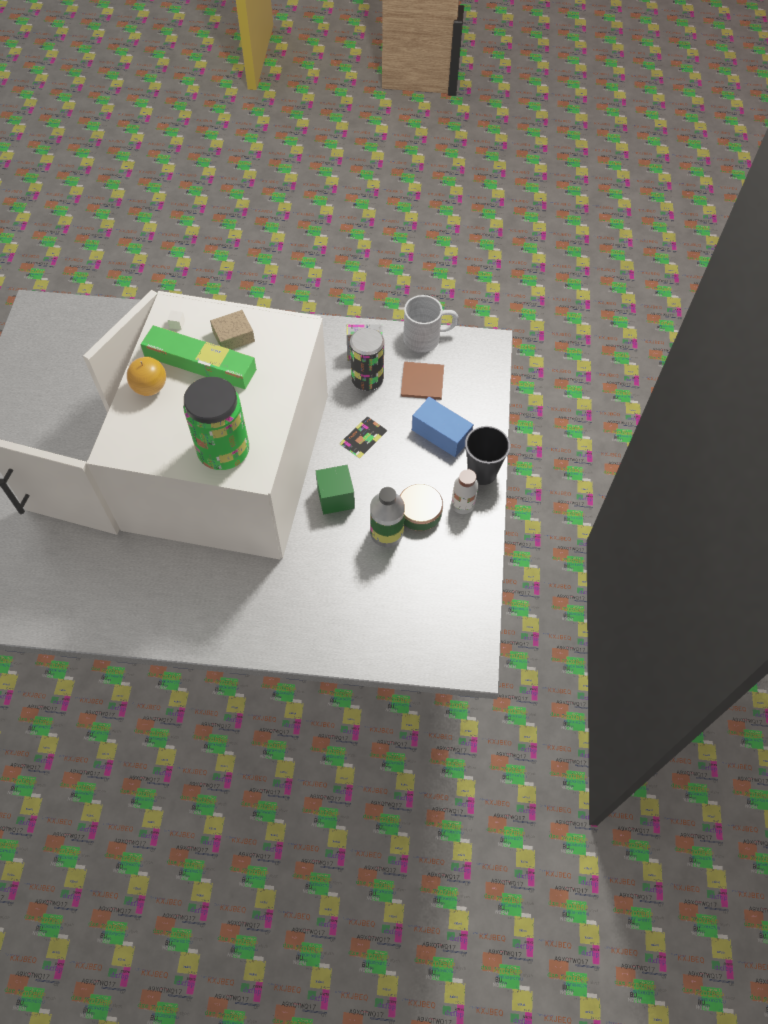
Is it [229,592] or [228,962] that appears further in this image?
[228,962]

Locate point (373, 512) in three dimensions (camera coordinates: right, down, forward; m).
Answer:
(-0.018, 0.001, 1.590)

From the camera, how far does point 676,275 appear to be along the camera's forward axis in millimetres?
3230

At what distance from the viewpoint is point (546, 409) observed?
294.1 centimetres

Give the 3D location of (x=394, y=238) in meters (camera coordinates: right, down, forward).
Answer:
(0.038, -0.989, 3.305)

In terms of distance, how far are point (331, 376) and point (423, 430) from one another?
0.24 metres

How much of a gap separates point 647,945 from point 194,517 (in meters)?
1.52

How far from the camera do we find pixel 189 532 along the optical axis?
1.63 meters

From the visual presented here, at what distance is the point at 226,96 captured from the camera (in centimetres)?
368.2

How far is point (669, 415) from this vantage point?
6.232 feet

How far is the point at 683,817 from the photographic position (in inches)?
91.44

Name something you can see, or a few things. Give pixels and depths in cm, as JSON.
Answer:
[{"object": "block", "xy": [441, 426], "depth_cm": 173.9}, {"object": "tile", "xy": [422, 380], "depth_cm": 184.5}]

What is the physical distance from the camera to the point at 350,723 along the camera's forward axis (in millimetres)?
2433

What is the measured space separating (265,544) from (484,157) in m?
2.45

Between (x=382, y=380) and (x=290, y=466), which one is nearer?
(x=290, y=466)

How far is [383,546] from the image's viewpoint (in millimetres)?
1668

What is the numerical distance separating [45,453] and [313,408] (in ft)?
1.58

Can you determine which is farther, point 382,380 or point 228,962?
point 228,962
